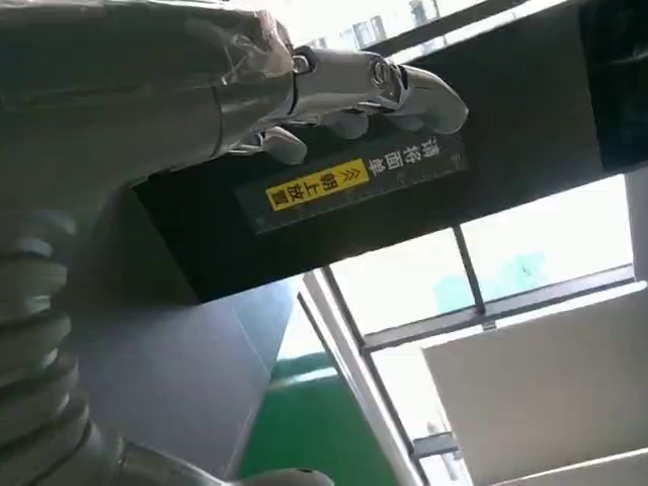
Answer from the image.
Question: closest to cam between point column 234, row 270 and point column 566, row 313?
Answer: point column 234, row 270

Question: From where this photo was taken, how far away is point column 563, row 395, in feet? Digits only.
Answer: 7.8

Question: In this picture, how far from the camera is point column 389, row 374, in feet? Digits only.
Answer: 8.0

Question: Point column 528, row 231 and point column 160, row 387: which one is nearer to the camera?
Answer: point column 160, row 387

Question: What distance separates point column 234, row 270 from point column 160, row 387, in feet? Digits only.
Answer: 0.4

